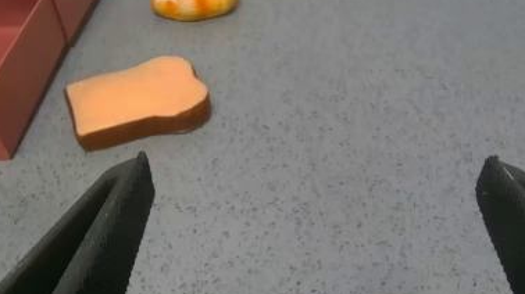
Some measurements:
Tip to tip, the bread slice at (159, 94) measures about 113 mm.
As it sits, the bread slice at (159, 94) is 25 mm tall.
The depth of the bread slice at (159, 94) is 390 mm.
